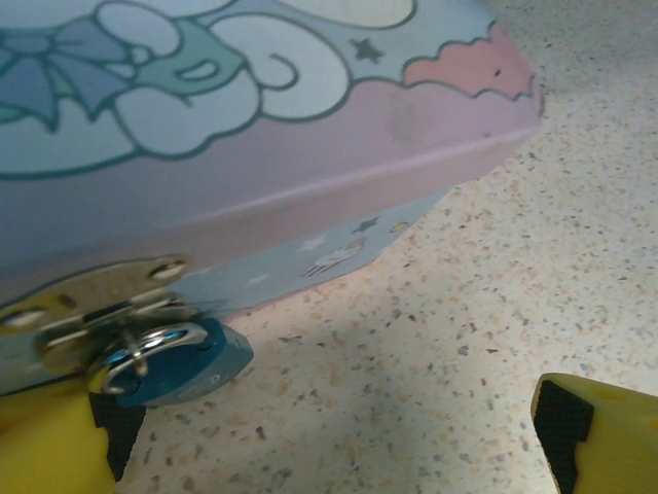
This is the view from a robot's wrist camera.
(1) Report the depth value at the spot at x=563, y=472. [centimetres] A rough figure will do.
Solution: Around 8 centimetres.
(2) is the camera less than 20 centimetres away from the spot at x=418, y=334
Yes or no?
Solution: yes
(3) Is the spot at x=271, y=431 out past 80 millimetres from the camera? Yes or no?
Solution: yes
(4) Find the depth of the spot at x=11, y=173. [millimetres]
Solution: Somewhere near 40 millimetres.
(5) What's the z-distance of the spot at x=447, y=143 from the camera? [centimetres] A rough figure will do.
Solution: Estimated at 6 centimetres.
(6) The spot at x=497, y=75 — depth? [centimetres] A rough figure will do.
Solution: Roughly 8 centimetres from the viewpoint.
